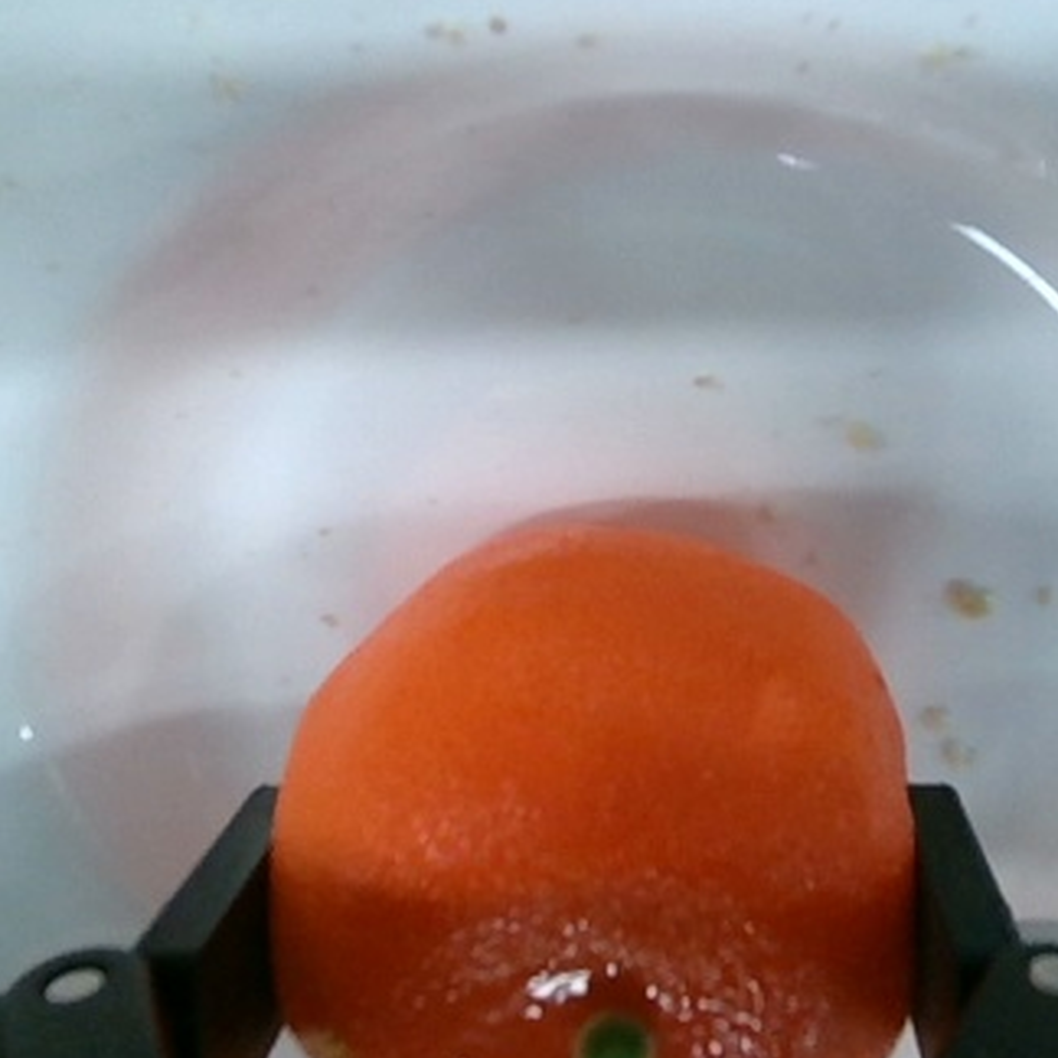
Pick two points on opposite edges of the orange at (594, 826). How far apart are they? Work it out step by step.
Actual size ≈ 7.0 cm
Edges: (275, 826), (909, 826)
Apparent size = 909 − 275 = 634 px
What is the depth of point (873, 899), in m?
0.134
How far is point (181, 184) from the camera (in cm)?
14.0
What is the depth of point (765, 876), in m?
0.128
